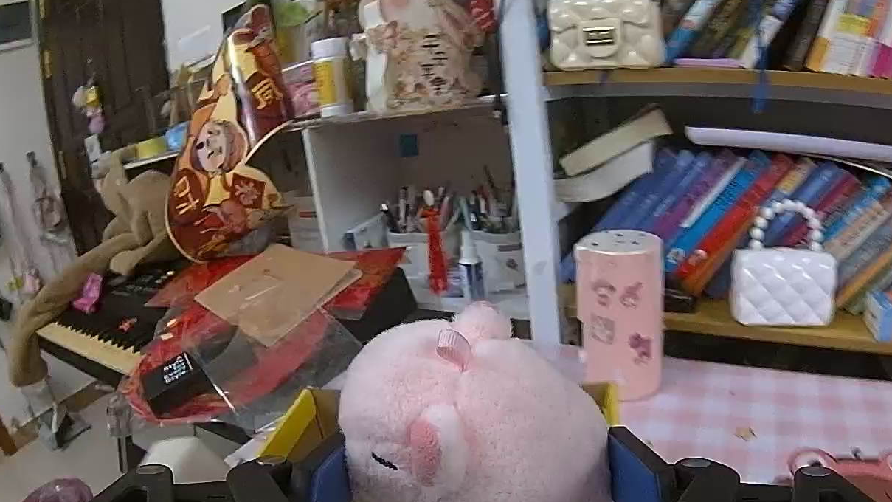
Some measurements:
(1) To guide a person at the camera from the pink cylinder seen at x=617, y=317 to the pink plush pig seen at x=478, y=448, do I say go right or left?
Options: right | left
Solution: left
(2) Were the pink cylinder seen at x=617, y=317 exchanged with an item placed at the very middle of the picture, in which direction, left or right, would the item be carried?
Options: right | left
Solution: right
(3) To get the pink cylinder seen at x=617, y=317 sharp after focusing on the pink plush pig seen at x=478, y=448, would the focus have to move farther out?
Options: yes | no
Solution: yes
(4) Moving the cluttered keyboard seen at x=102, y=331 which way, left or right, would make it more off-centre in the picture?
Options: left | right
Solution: left
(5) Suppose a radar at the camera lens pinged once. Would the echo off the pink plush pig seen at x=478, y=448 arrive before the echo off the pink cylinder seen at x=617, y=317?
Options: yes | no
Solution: yes
